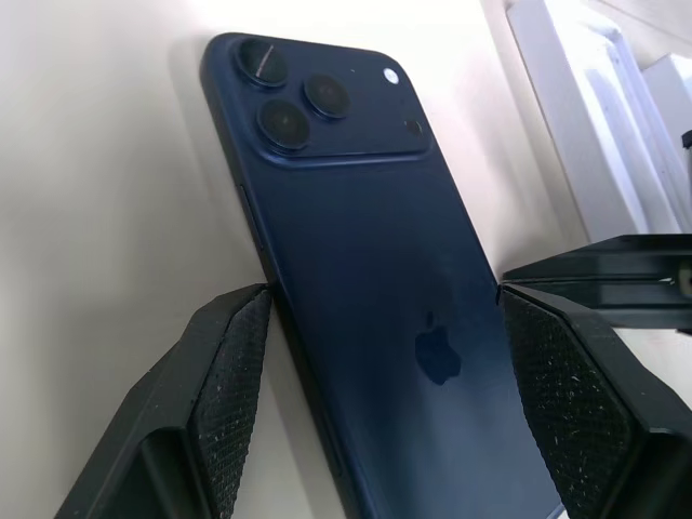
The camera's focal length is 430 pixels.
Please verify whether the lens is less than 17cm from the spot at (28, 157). Yes.
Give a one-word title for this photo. Smartphone
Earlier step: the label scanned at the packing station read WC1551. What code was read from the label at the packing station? The label code was WC1551.
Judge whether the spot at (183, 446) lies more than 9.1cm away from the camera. No.
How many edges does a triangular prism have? Nine edges
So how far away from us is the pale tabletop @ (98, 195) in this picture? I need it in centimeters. That's 9.5cm.
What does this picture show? A dark blue smartphone lies face down on a pale surface between two black gripper fingers, with white box-like items at the upper right.
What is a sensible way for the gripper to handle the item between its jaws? Hold it gently by its side edges and keep pressure off the glass and camera lenses.
